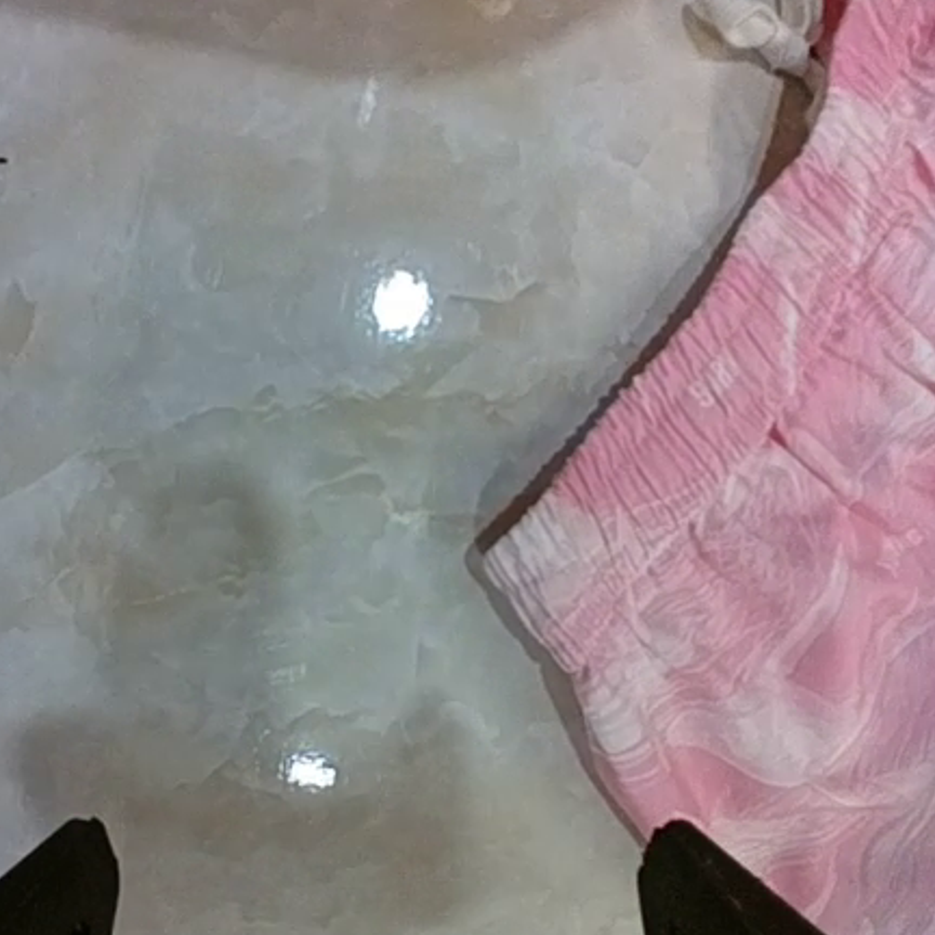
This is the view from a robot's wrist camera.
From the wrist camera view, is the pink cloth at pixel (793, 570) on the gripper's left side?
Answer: No.
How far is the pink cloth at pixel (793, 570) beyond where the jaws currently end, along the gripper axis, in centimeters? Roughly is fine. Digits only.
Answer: 10
